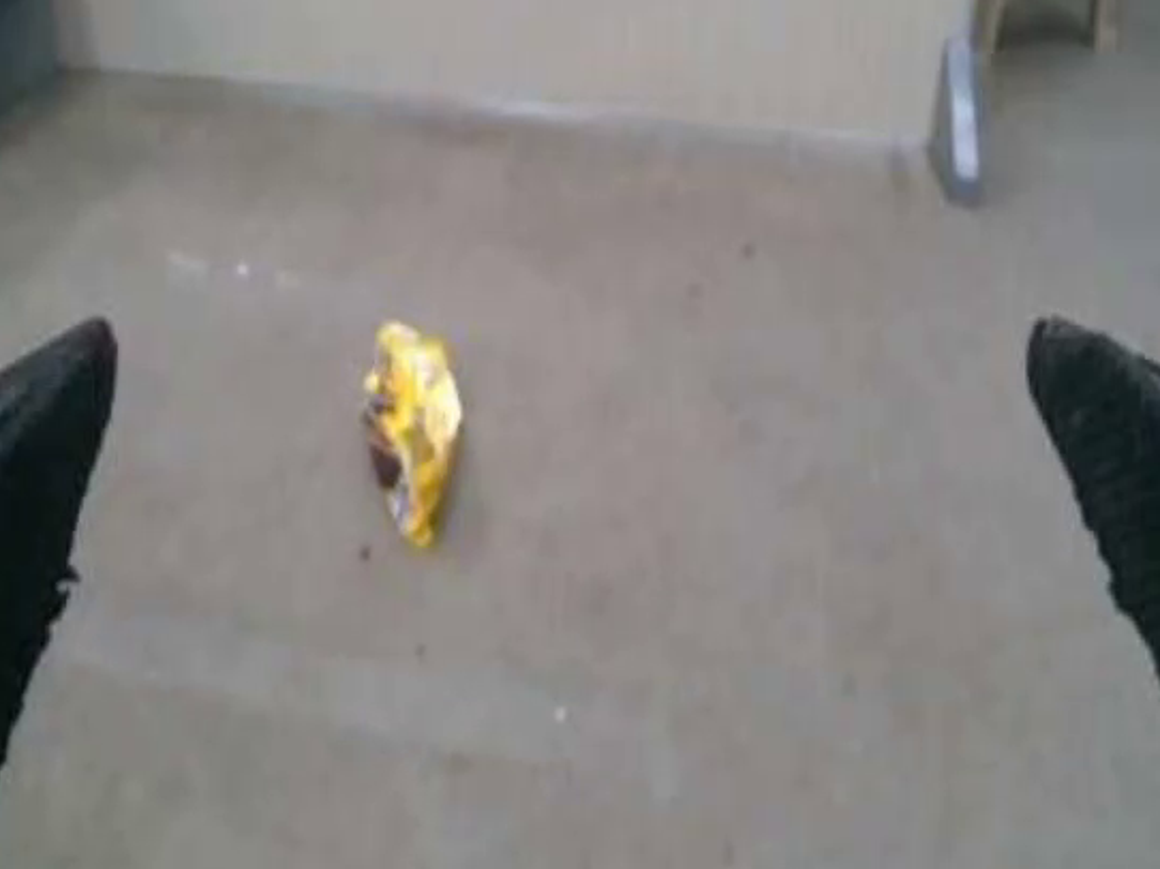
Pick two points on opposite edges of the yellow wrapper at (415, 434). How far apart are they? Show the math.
Actual size ~ 7.3 cm
Edges: (367, 434), (456, 434)
Apparent size = 456 - 367 = 89 px
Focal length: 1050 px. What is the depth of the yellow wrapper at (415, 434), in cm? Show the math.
Distance from the camera = focal length * actual size / apparent size = 1050 * 7.3 / 89 = 86.1 cm
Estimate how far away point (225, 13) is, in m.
1.501
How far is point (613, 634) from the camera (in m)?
0.681
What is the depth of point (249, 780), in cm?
59.2
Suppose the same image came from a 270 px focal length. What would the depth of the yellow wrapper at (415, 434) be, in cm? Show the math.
Distance from the camera = focal length * actual size / apparent size = 270 * 7.3 / 89 = 22.1 cm
